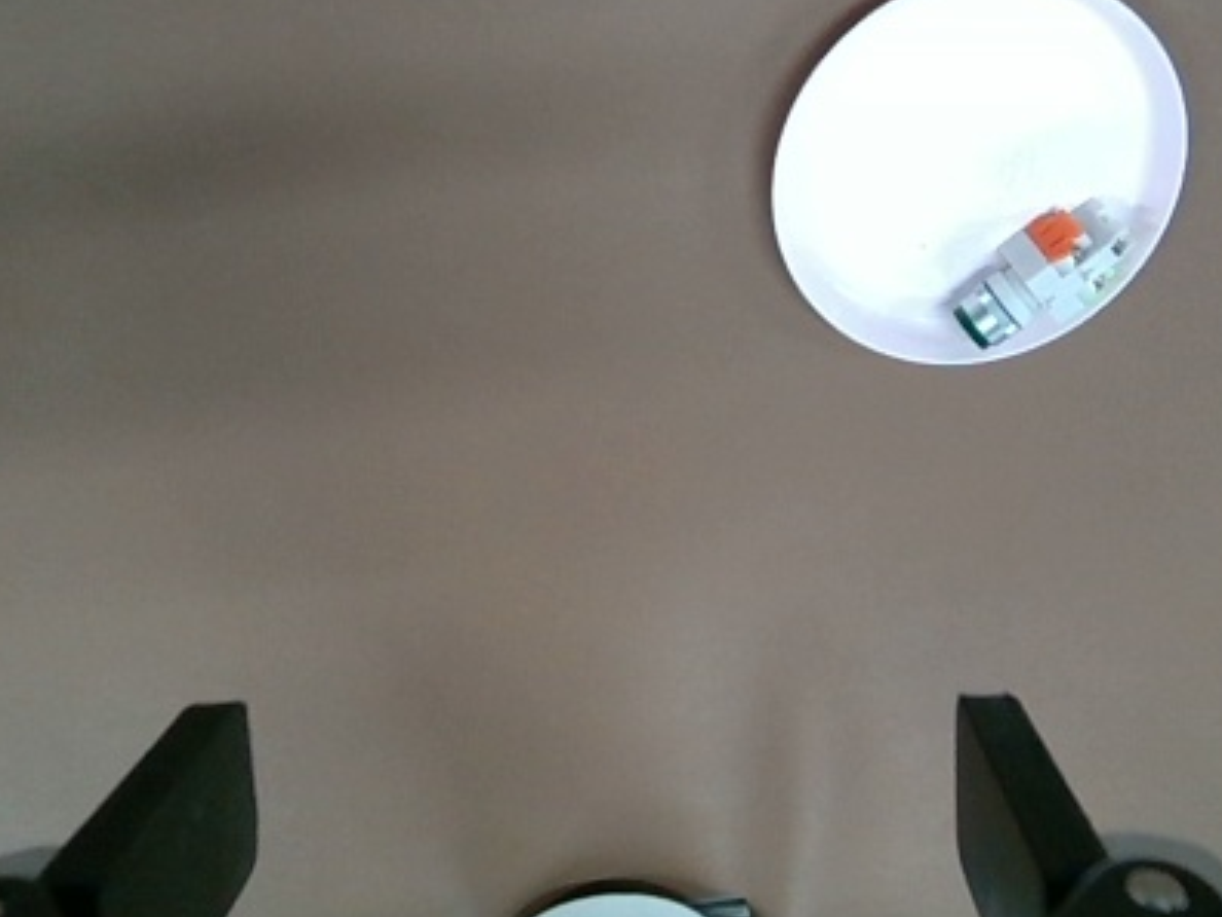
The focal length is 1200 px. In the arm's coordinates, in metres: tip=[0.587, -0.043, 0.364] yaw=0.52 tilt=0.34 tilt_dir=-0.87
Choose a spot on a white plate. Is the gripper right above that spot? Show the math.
White plate: at (995, 97)
Where the gripper would land: (586, 42)
Gap right in the image ≈ 0.176 m
Gap up in the image ≈ -0.028 m
Image right, in the arm's axes = (cos(yaw), sin(yaw)) = (cos(0.52), sin(0.52)) = (0.868, 0.497)
Image up, in the arm's axes = (-sin(yaw), cos(yaw)) = (-0.497, 0.868)
Move = gap right · image right + gap up · image up = 0.176 · (0.868, 0.497) + (-0.028) · (-0.497, 0.868) = (0.167, 0.063) m
Goal = tip + move = (0.587, -0.043) + (0.167, 0.063) = (0.754, 0.020) m
Distance to move = √(0.167² + 0.063²) = 0.178 m
Lined up (within 0.02 m)? 0.178 ≥ 0.02, so no
